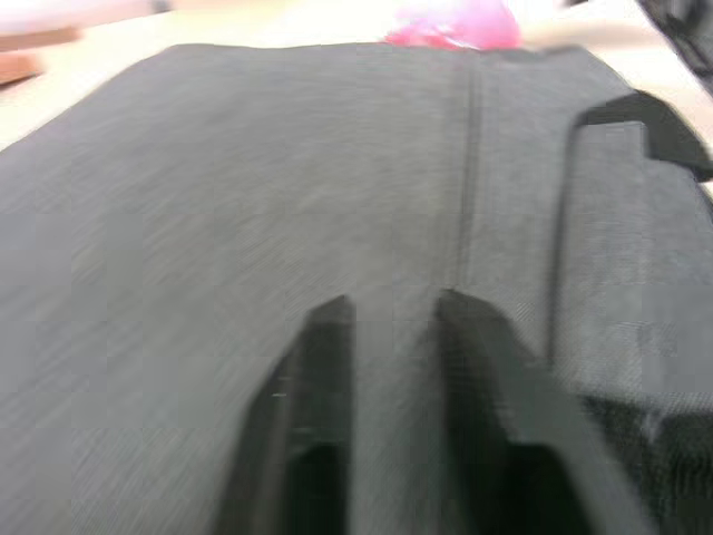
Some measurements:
Along the camera's viewing axis, the point at 401,435 is 8.2 cm out.
The estimated distance from the point at 93,379 to the point at 401,435 is 6.6 cm.
The distance from the camera to the point at 208,439 is 8.3 cm.
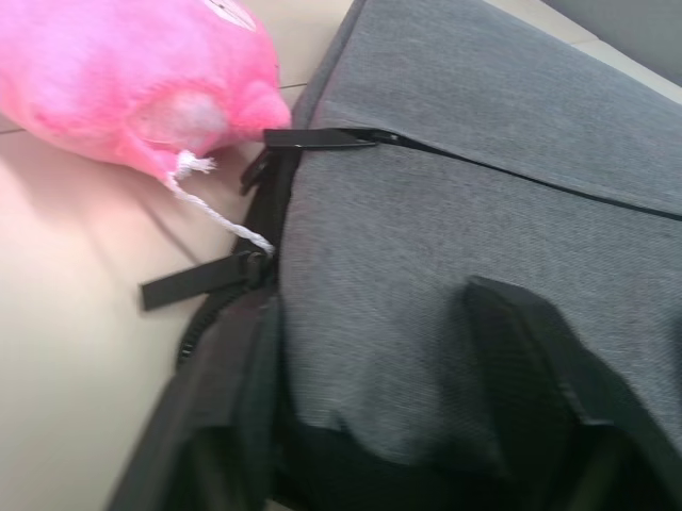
Along the camera's viewing axis, the point at 441,47 is 16.8 cm out.
The estimated distance from the point at 218,187 to the point at 650,215 is 14.2 cm.
The distance from the camera to the point at 434,218 is 11.1 cm.
